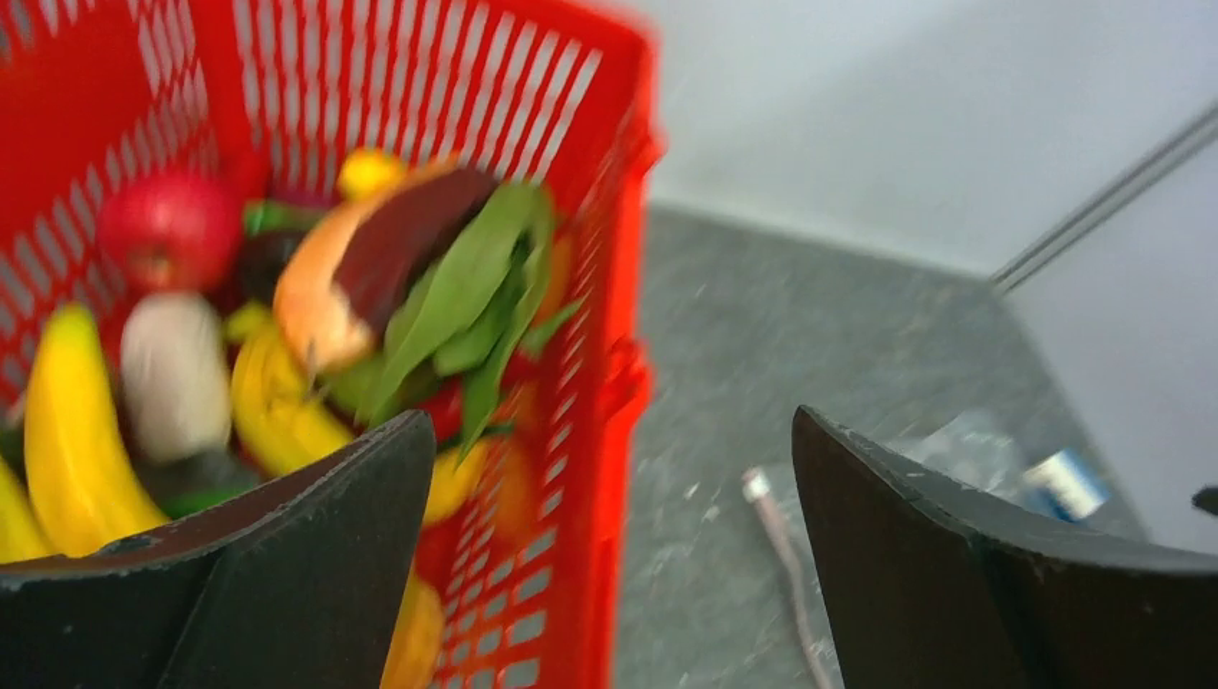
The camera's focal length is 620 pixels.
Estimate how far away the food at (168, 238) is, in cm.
37.8
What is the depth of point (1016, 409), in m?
0.757
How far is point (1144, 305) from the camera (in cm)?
78.5
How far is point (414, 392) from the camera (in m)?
0.311
